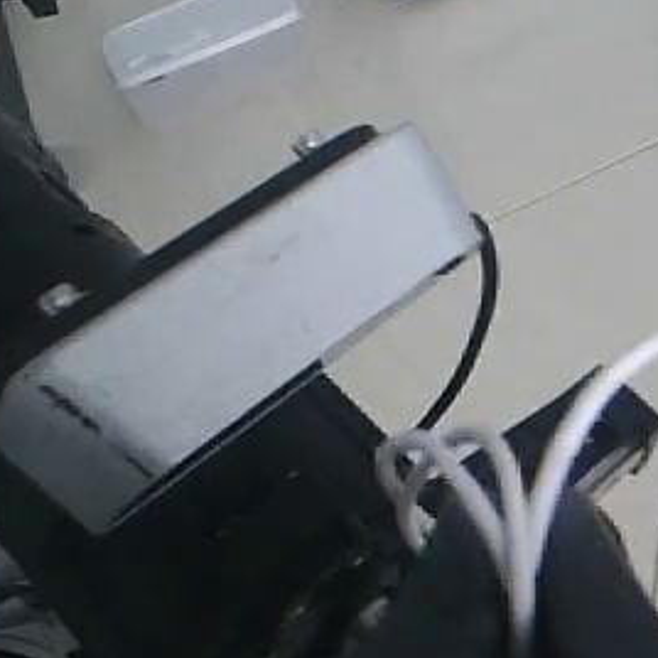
From this vantage point, how far off is the white box @ x=197, y=55?
about 1.144 m

What's the end-to-end length of the white box @ x=197, y=55?
about 0.181 m

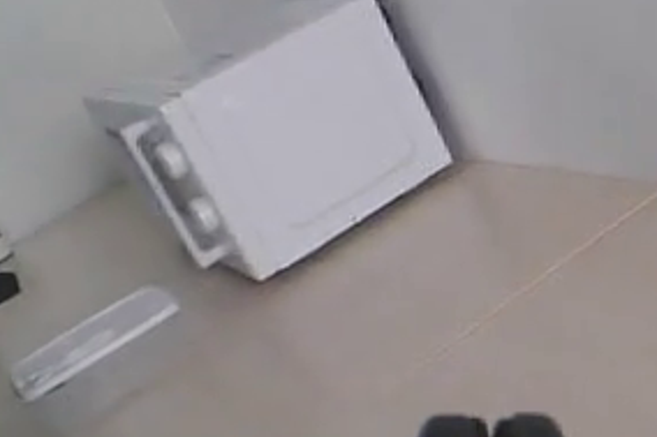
From this vantage point, how far off is the white box @ x=264, y=151?
about 1.334 m

